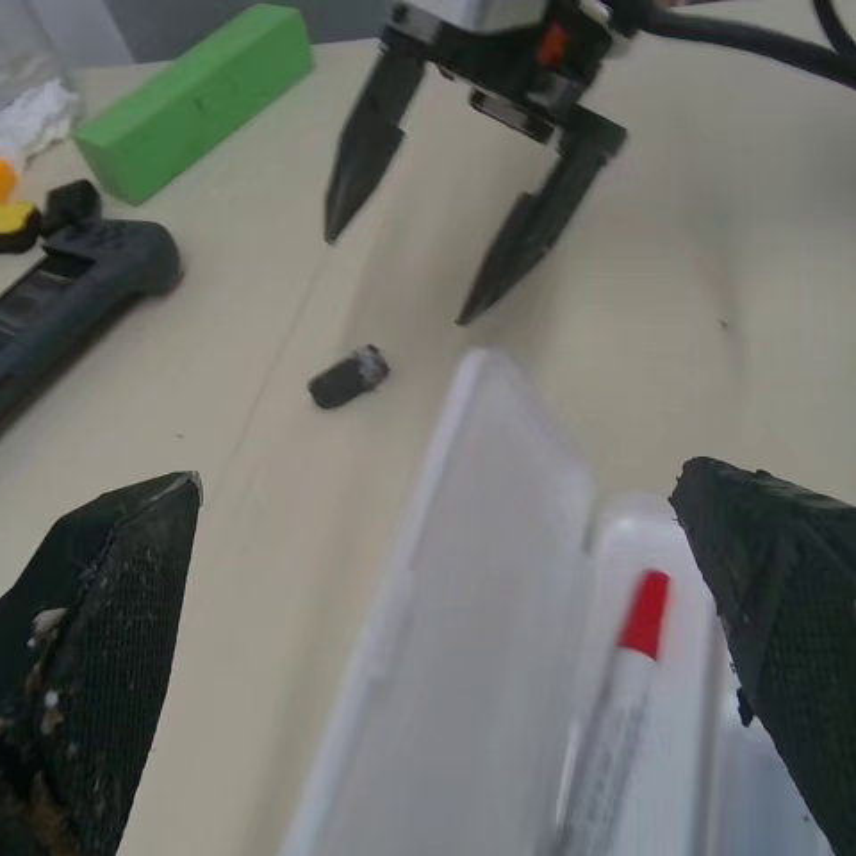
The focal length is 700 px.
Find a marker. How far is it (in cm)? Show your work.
Pixel: (605, 762)
Edges: (596, 710), (644, 723)
Span in pixels = √((644 - 596)² + (723 - 710)²) = 50 px
Real span ≈ 1.5 cm
Distance = focal length · real span / span in pixels = 700 · 1.5 / 50 = 21.0 cm
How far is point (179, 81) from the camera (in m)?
0.509
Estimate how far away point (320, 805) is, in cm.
14.9
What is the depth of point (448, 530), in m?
0.191
